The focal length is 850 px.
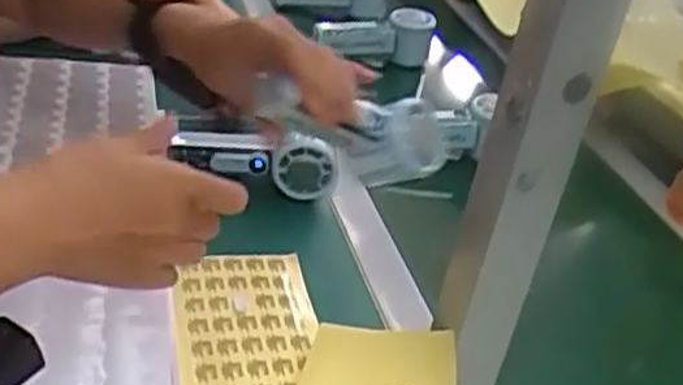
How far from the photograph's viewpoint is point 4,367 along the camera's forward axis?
0.412m

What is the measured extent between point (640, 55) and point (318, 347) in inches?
24.79

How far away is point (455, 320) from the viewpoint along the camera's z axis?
0.530 metres

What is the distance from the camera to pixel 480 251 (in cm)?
49.8

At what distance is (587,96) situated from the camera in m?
0.441

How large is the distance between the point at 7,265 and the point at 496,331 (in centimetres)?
29.2

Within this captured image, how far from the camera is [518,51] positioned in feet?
1.486

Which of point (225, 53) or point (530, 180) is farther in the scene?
point (225, 53)

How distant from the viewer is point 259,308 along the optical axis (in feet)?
2.039

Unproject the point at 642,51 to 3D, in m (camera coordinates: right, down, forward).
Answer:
(0.360, -0.169, 0.998)

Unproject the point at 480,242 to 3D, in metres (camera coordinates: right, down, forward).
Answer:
(0.082, 0.030, 0.497)

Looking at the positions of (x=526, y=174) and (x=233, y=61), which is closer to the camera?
(x=526, y=174)

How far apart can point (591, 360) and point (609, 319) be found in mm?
58

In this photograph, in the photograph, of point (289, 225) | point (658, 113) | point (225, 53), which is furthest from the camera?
point (658, 113)

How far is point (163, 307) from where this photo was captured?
566mm

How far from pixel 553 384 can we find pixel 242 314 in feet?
1.709

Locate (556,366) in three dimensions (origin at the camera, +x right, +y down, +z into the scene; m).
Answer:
(0.253, 0.204, 0.992)

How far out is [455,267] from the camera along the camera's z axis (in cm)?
53.8

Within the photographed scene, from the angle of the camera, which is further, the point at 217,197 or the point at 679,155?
the point at 679,155

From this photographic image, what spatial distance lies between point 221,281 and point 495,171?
25.1cm

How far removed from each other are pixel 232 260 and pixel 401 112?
17.2 cm

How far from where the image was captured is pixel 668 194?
88.1cm

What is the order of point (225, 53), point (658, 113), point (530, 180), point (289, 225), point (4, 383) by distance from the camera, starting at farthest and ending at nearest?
point (658, 113)
point (289, 225)
point (225, 53)
point (530, 180)
point (4, 383)
